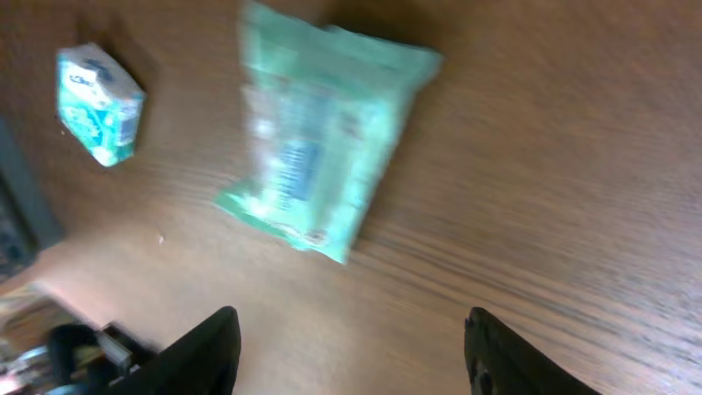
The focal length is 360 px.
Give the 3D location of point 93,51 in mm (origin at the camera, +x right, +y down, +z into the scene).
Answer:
(-182, -104, 252)

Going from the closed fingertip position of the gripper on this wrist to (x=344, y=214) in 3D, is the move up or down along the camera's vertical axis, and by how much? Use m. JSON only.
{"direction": "up", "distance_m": 0.026}

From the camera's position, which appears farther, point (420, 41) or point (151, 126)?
point (151, 126)

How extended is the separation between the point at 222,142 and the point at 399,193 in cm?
12.8

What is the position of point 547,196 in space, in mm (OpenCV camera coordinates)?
(82, 0, 145)

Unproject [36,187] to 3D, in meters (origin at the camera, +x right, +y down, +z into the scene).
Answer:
(-0.415, -0.012, 0.470)

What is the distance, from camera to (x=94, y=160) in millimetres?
351

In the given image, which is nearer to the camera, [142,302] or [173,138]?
[173,138]

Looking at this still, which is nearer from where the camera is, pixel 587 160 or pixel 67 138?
pixel 587 160

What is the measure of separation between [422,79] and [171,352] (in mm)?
131

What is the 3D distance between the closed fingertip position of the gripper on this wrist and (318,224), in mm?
86

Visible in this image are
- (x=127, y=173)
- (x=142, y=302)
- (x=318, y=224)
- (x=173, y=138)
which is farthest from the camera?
(x=142, y=302)

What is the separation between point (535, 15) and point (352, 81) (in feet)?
0.220

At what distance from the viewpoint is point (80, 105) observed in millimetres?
256

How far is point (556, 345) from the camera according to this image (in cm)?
17.2

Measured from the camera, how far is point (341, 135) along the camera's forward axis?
0.486 feet

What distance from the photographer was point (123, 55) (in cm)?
25.3

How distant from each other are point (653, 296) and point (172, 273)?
386mm

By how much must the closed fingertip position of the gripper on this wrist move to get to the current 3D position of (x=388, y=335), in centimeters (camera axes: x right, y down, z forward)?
(2.7, 5.7, 13.9)

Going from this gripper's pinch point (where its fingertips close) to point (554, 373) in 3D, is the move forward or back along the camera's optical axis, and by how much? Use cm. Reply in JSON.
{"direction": "back", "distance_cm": 3.4}

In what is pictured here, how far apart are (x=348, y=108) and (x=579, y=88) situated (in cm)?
8.3

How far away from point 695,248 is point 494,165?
7.4 cm

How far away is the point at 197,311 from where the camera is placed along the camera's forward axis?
14.95 inches

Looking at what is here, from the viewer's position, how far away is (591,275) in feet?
0.490

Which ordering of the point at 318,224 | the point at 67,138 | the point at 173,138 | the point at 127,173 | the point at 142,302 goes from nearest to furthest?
the point at 318,224
the point at 173,138
the point at 127,173
the point at 67,138
the point at 142,302

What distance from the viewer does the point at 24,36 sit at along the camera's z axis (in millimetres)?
316

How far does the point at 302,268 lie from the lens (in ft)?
0.823
